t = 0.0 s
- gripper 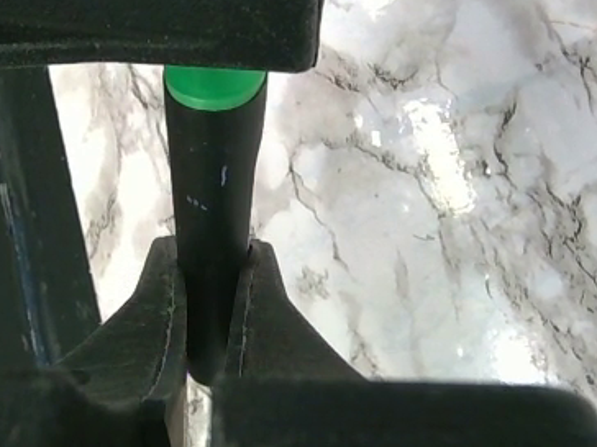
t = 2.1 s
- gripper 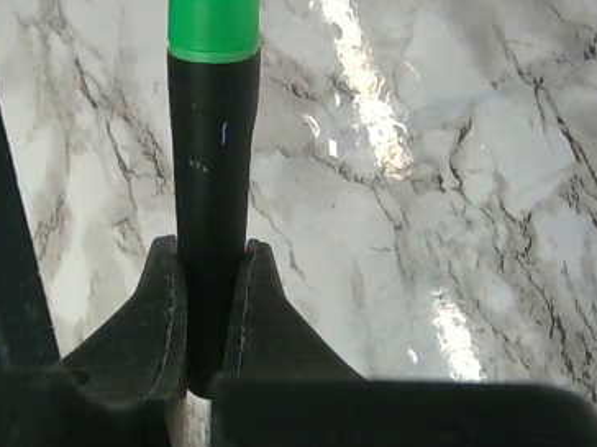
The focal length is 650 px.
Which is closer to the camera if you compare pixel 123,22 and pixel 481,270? pixel 481,270
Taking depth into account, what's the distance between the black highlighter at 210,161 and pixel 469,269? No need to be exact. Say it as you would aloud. sixteen centimetres
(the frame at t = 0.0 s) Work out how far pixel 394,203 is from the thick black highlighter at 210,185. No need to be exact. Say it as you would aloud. sixteen centimetres
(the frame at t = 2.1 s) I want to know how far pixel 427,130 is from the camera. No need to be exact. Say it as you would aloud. twenty-five centimetres
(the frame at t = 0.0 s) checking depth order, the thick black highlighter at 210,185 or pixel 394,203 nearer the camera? the thick black highlighter at 210,185
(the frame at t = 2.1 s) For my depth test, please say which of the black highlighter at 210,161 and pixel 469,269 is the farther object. pixel 469,269
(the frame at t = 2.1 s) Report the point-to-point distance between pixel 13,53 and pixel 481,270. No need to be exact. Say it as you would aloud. twenty-seven centimetres
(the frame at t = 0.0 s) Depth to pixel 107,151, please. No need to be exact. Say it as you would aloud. thirty-five centimetres
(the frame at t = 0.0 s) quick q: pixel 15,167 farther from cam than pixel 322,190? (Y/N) Y
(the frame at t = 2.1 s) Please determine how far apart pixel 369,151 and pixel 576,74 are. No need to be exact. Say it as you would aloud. eight centimetres
